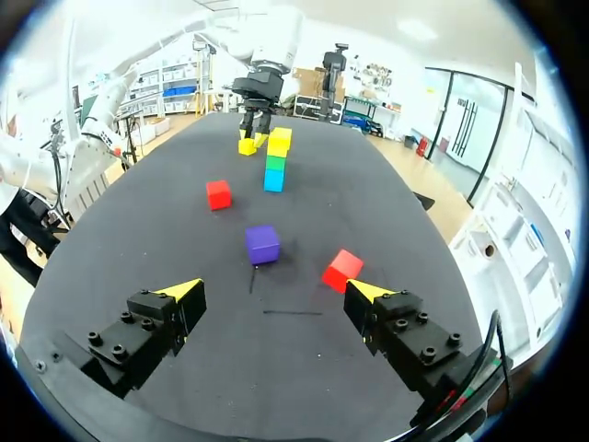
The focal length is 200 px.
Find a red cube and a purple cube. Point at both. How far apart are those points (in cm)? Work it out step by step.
Red cube: pixel (341, 270), depth ≈ 17.9 cm
Purple cube: pixel (262, 244), depth ≈ 19.6 cm
Gap across the image ≈ 8.2 cm
Depth gap = 19.6 - 17.9 = 1.7 cm
Straight-line distance = sqrt(gap across the image^2 + depth gap^2) = sqrt(8.2^2 + 1.7^2) = 8.4 cm
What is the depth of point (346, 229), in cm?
26.7
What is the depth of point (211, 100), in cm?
334.8
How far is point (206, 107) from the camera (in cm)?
311.7
